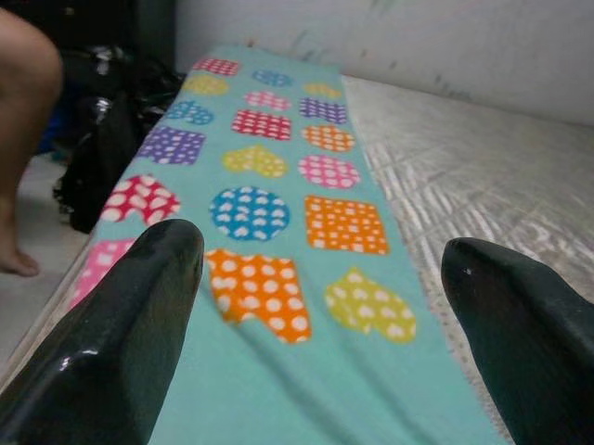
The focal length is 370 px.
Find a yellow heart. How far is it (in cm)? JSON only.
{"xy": [362, 305], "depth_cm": 48.6}
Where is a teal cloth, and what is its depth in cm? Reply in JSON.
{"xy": [345, 385], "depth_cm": 38.9}
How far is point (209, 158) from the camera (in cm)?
69.4
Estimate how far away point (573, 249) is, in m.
0.714
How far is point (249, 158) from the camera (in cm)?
72.8
